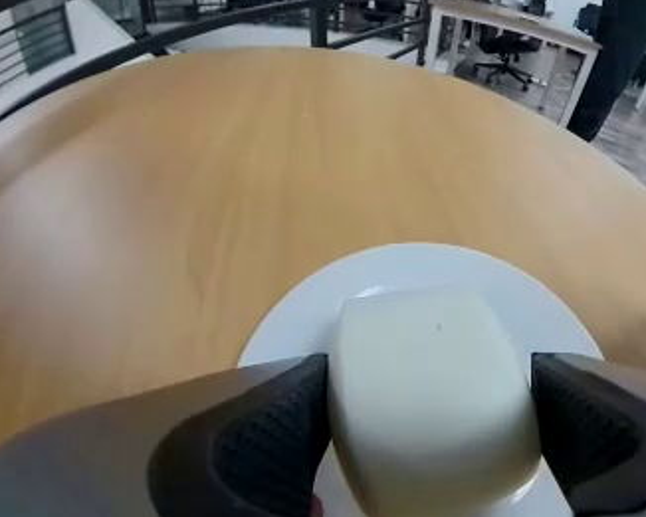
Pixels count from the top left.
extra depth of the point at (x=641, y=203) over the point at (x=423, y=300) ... 2.3 inches
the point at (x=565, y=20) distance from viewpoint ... 130.0 inches
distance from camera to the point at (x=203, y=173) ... 8.4 inches
